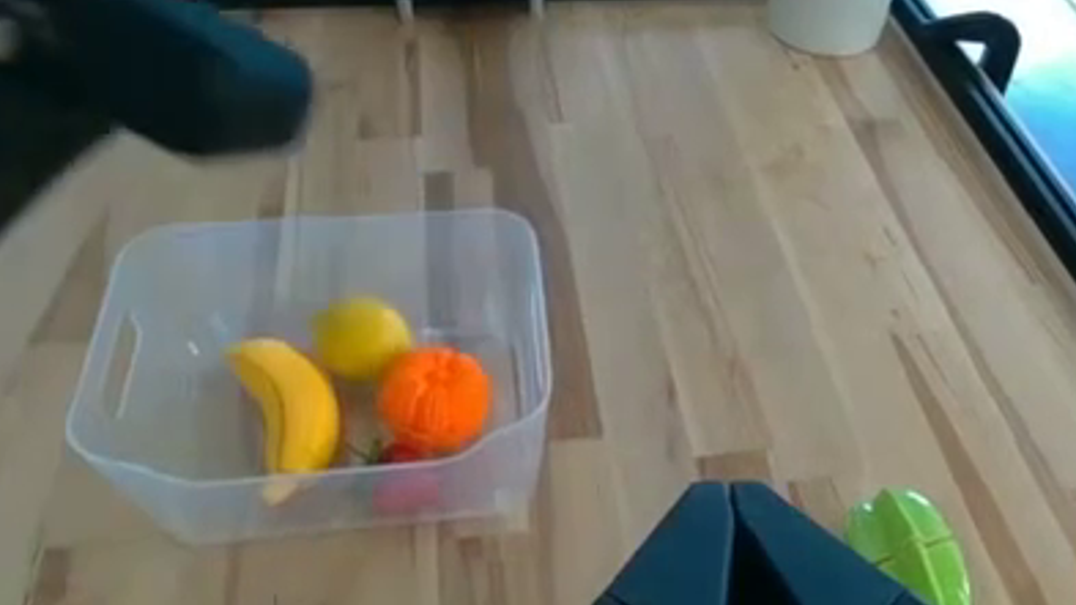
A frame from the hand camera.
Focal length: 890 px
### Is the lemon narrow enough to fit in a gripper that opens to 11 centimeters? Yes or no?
Yes

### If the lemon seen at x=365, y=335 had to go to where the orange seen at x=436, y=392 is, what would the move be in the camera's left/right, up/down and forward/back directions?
Right 4.1 centimeters, down 2.8 centimeters, back 1.9 centimeters

